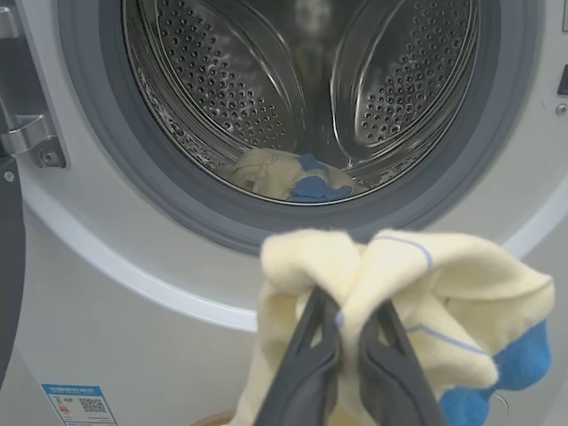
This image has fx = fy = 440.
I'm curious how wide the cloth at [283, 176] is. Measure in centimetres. I'd estimate 4.5 centimeters.
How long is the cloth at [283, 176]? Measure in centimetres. It's about 11.9 centimeters long.
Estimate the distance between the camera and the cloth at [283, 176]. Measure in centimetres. I'd estimate 42.0 centimeters.
